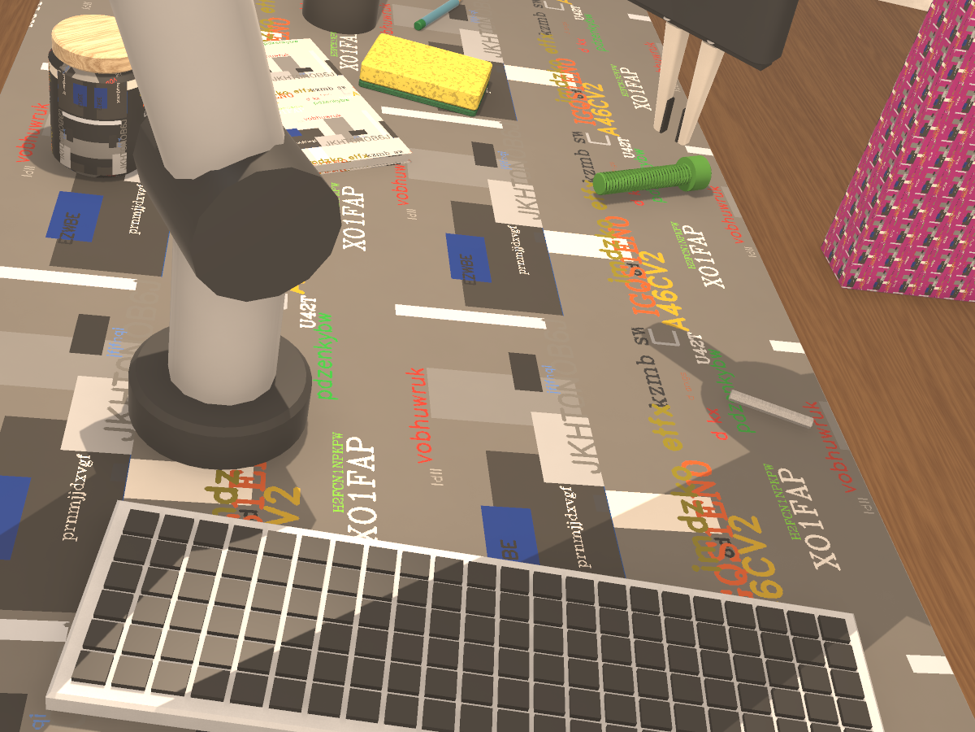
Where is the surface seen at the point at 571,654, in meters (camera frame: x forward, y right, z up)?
(0.647, 0.045, -0.155)

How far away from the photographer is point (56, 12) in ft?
3.650

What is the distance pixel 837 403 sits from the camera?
1946mm

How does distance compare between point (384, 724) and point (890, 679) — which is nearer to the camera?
point (384, 724)

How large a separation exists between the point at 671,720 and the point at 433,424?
25.3 centimetres

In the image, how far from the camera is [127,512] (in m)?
0.663

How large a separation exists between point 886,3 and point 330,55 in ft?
8.965

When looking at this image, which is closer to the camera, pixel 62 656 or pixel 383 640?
pixel 62 656

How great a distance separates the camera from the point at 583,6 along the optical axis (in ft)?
4.503

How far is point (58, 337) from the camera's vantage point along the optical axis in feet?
2.558

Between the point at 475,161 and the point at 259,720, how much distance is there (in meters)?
0.600

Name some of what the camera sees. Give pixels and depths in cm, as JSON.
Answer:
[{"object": "sponge", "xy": [426, 74], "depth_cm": 111.2}, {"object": "keyboard", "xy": [431, 641], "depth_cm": 63.4}]

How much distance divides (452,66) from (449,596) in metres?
0.628

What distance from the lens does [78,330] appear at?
31.06 inches

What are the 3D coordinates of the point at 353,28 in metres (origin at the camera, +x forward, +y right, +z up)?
(1.196, -0.133, 0.335)

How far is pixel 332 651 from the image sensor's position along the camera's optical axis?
0.620m

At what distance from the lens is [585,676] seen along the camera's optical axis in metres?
0.637

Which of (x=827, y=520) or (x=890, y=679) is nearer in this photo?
(x=890, y=679)
